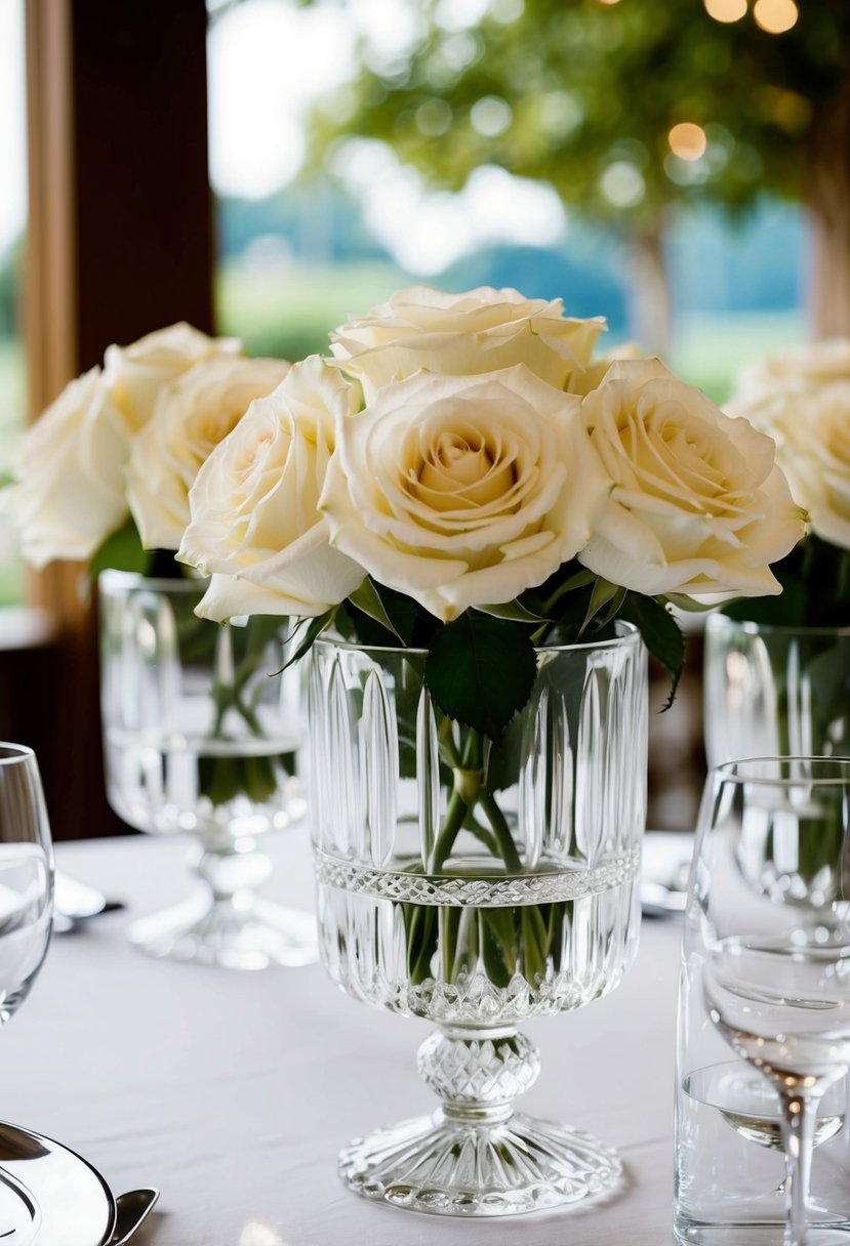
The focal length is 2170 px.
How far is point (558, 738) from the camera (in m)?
0.711
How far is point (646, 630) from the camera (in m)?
0.745
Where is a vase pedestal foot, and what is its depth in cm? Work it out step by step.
Location: (479, 1166)
Edges: (339, 1164), (620, 1166)
Apparent span = √((620 − 339)² + (1166 − 1164)²) = 281 px
True span ≈ 9.5 cm
Distance = focal length × true span / apparent span = 2170 × 9.5 / 281 = 73.4 cm
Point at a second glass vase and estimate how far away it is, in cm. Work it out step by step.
Location: (203, 761)
Edges: (166, 582), (248, 967)
Apparent span = √((248 − 166)² + (967 − 582)²) = 394 px
True span ≈ 17.9 cm
Distance = focal length × true span / apparent span = 2170 × 17.9 / 394 = 98.6 cm
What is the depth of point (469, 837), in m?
0.713
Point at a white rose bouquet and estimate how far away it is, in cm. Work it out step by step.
Location: (483, 517)
Edges: (189, 527), (802, 512)
Apparent span = √((802 − 189)² + (527 − 512)²) = 613 px
True span ≈ 19.2 cm
Distance = focal length × true span / apparent span = 2170 × 19.2 / 613 = 68.0 cm
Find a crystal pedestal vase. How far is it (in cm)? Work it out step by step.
Location: (480, 902)
Edges: (475, 1211), (539, 653)
Apparent span = √((539 − 475)² + (1211 − 653)²) = 562 px
True span ≈ 18.7 cm
Distance = focal length × true span / apparent span = 2170 × 18.7 / 562 = 72.2 cm
